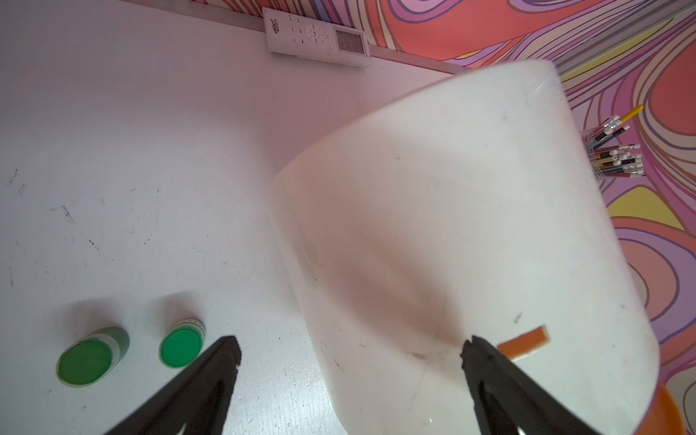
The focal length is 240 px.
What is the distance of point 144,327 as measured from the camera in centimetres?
23.1

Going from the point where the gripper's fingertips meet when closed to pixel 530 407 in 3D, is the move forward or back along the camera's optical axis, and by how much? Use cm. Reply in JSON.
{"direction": "back", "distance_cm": 3.2}

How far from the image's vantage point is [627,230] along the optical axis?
508 millimetres

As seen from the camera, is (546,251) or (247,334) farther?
(247,334)

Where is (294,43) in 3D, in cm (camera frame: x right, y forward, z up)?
(-7.2, 31.8, 20.9)

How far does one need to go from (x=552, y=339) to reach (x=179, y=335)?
0.269 meters

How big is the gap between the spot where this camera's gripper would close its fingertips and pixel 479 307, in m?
0.058

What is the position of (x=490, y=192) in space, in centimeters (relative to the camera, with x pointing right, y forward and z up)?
(6.1, 10.5, 0.9)

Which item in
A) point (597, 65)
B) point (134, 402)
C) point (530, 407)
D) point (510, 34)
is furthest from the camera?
point (597, 65)

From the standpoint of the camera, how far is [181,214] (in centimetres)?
25.5

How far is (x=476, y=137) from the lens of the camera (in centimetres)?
10.5

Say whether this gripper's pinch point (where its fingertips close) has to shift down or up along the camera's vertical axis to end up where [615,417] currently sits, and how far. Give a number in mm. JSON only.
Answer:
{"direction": "down", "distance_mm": 34}

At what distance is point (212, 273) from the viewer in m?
0.261

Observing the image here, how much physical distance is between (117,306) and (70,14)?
0.881ft

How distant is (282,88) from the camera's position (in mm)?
322

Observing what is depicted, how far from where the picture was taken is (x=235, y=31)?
12.02 inches

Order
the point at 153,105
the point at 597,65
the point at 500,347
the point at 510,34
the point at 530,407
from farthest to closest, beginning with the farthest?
1. the point at 597,65
2. the point at 510,34
3. the point at 153,105
4. the point at 500,347
5. the point at 530,407

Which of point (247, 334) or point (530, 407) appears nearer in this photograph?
point (530, 407)

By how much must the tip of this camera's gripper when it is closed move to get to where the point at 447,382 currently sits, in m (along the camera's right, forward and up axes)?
(0.043, 0.012, -0.020)

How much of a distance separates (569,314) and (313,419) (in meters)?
0.294

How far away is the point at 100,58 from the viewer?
242 mm

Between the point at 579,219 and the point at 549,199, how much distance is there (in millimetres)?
22

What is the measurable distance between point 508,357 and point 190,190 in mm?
297

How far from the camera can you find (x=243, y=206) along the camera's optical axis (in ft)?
0.927

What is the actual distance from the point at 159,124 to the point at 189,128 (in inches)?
1.06

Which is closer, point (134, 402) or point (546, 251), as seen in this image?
point (546, 251)

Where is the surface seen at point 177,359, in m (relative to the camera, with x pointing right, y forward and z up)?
(-0.151, 0.213, -0.120)
